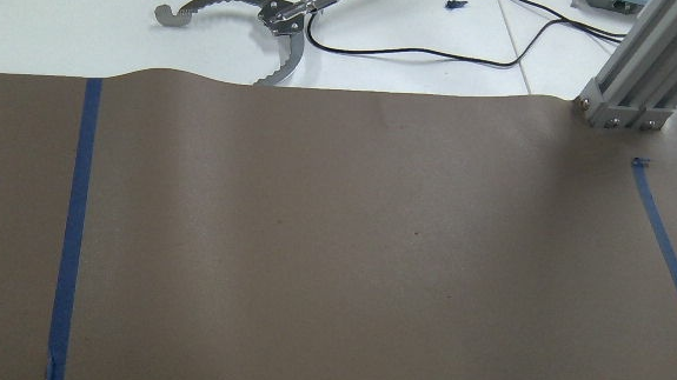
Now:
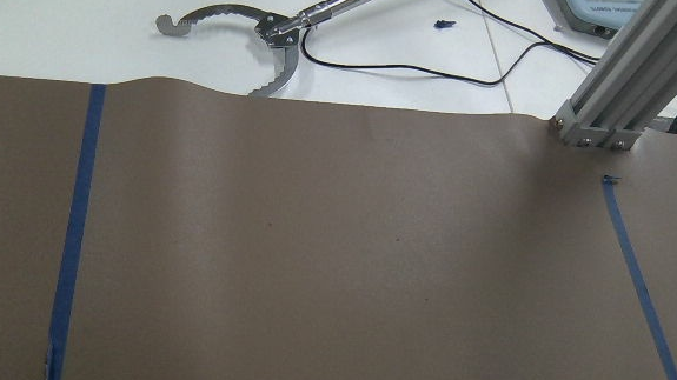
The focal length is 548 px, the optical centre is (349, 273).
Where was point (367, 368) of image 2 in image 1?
[389, 373]
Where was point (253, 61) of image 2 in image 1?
[257, 50]
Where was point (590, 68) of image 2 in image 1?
[612, 45]
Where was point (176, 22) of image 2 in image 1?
[175, 12]
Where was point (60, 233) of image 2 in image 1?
[58, 238]
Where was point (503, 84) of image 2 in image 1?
[519, 64]
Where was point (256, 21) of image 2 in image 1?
[258, 8]
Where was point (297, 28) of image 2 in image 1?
[302, 14]
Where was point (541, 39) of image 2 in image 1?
[557, 16]
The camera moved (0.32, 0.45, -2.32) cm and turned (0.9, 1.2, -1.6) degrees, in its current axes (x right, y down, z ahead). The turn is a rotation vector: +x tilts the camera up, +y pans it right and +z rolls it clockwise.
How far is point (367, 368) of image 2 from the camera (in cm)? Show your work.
In image 1: (389, 373)
Lens distortion: small
Without the rotation = (389, 373) rotated by (-0.9, -1.2, 1.6) degrees = (375, 383)
Disparity in y = 383 - 368 = 15 px
Pixels from centre = 383 - 273 = 110 px
Depth = (focal length · move down - pixels from centre · move ahead) / disparity = (548 · 0.45 - 110 · (-2.32)) / 15 = (246.6 - (-255.2)) / 15 = 501.8 / 15 = 33.5 cm
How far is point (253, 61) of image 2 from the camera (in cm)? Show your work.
In image 1: (257, 50)
Lens distortion: small
Without the rotation = (257, 50) rotated by (-0.9, -1.2, 1.6) degrees = (252, 57)
Disparity in y = 57 - 61 = -4 px, too small to triangulate
Estimated depth ≈ 58.0 cm
